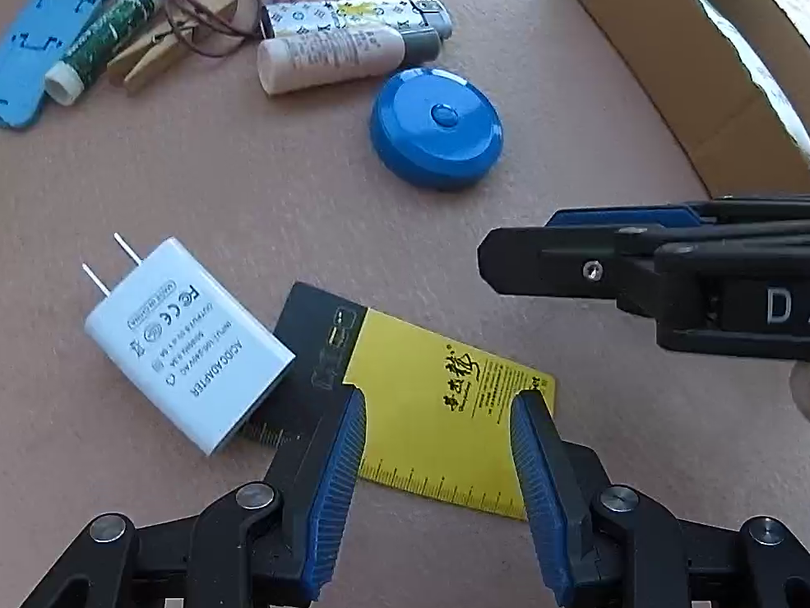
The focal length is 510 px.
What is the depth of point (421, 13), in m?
0.202
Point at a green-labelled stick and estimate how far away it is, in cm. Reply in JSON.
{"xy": [113, 35], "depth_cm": 14.2}
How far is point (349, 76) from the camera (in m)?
0.176
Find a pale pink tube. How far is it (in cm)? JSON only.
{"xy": [339, 56], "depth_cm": 16.8}
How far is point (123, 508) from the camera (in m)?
0.108
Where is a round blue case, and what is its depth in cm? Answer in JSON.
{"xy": [437, 127], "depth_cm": 17.6}
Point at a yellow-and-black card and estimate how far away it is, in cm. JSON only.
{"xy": [437, 406], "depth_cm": 15.2}
